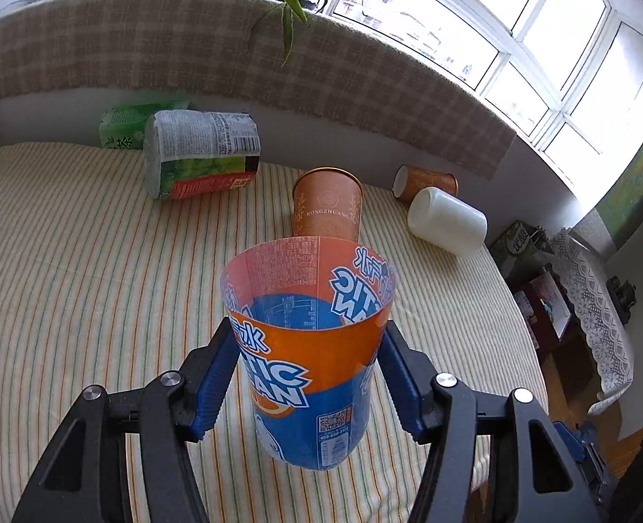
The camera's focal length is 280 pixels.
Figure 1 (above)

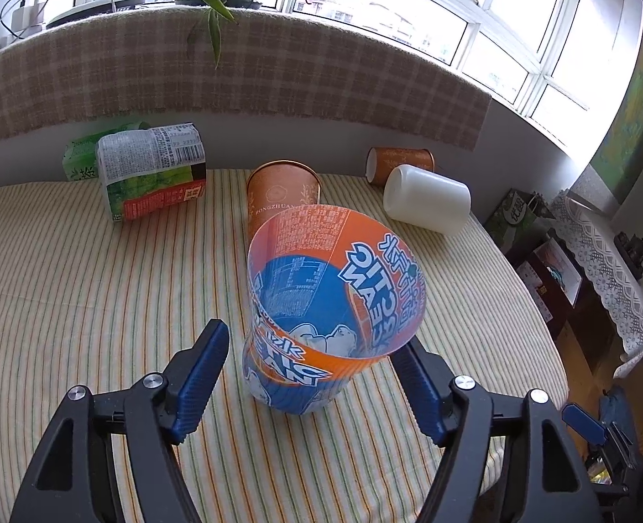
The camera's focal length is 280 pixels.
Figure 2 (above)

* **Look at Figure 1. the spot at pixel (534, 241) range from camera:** 0.761 metres
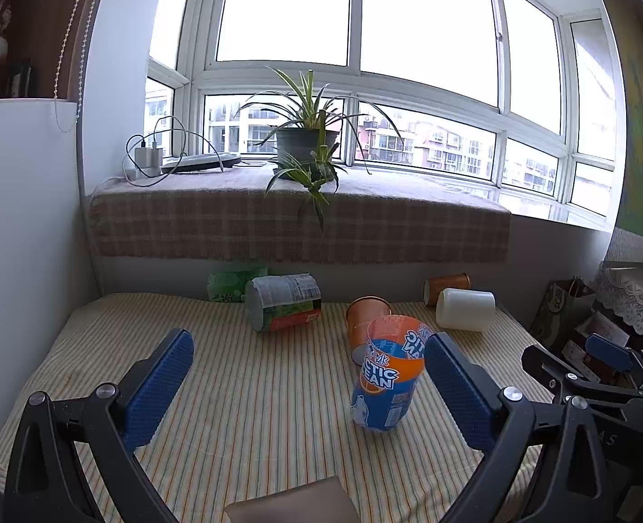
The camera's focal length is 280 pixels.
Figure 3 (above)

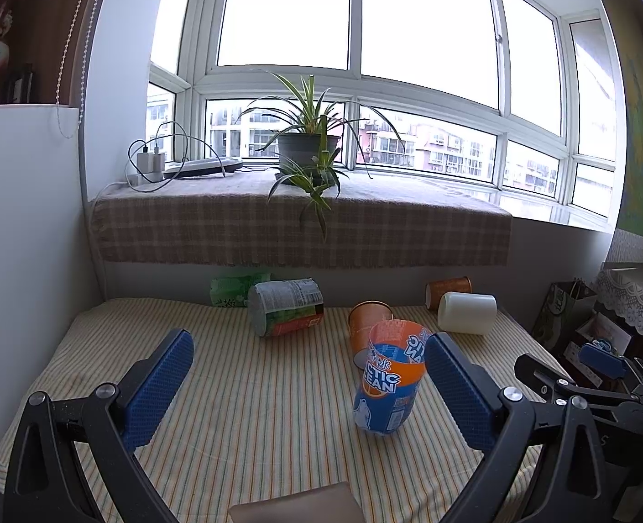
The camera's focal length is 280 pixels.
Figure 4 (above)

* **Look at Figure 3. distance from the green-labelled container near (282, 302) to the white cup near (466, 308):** 0.304 metres
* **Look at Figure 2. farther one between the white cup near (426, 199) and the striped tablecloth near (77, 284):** the white cup
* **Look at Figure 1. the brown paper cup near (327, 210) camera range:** 0.233 metres
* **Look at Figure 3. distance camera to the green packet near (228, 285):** 0.484 metres
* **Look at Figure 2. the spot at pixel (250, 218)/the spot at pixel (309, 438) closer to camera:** the spot at pixel (309, 438)
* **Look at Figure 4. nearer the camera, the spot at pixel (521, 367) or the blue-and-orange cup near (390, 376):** the spot at pixel (521, 367)
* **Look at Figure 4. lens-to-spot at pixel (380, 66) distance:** 1.076 metres
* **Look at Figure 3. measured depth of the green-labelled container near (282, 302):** 0.389 metres
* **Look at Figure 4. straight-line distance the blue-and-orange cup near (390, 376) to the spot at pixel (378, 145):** 1.214 metres
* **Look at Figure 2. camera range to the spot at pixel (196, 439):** 0.139 metres
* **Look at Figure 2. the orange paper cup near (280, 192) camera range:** 0.220 metres
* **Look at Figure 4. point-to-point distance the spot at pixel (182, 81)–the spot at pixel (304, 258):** 0.908 metres
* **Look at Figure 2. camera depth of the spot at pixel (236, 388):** 0.172 metres
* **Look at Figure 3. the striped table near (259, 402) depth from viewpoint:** 0.295 metres
